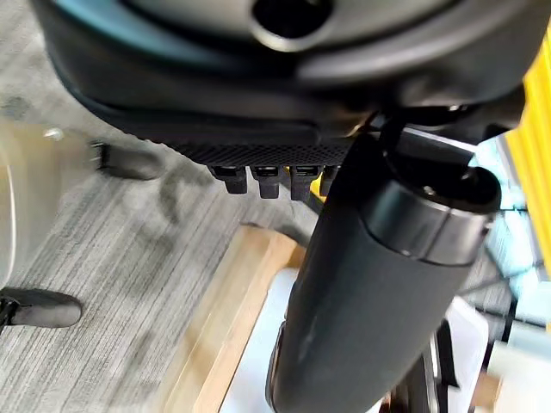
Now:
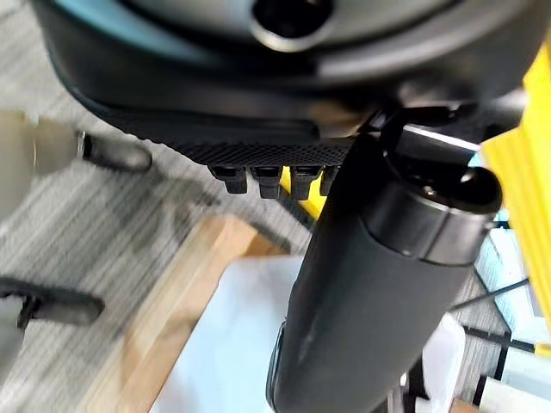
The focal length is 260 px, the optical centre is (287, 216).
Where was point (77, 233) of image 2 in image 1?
[143, 260]
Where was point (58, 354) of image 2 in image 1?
[132, 364]
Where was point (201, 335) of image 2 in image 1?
[263, 341]
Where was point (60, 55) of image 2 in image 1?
on the gripper
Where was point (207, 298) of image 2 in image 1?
[261, 309]
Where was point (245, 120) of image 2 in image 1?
on the gripper
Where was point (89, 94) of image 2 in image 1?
on the gripper
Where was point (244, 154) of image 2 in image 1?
on the gripper
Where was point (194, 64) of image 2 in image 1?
on the gripper
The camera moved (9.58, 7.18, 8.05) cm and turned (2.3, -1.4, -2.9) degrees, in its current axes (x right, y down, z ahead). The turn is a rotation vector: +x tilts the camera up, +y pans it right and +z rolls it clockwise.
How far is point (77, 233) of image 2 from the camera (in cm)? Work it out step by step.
Same point in image 1: (143, 260)
Lens distortion: small
Without the rotation = (143, 260) rotated by (-2.3, 1.4, 2.9) degrees = (148, 263)
Parallax in x = 148 - 77 = 71 px
Pixels from centre = 148 - 287 = -139 px
Depth = (focal length * move right - pixels from centre * move ahead) / parallax = (260 * 9.58 - (-139) * 8.05) / 71 = (2490.8 - (-1118.95)) / 71 = 3609.75 / 71 = 50.8 cm
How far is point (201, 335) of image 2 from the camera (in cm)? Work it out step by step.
Same point in image 1: (263, 341)
Lens distortion: small
Without the rotation = (263, 341) rotated by (-2.3, 1.4, 2.9) degrees = (262, 353)
Parallax in x = 262 - 201 = 61 px
Pixels from centre = 262 - 287 = -25 px
Depth = (focal length * move right - pixels from centre * move ahead) / parallax = (260 * 9.58 - (-25) * 8.05) / 61 = (2490.8 - (-201.25)) / 61 = 2692.05 / 61 = 44.1 cm
